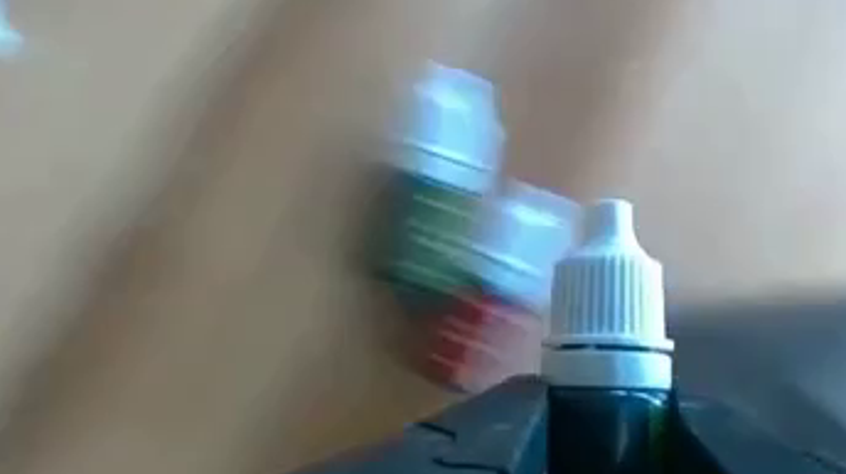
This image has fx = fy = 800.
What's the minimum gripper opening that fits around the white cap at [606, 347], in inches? 0.5 inches.
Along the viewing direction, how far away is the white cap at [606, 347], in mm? 94 millimetres.
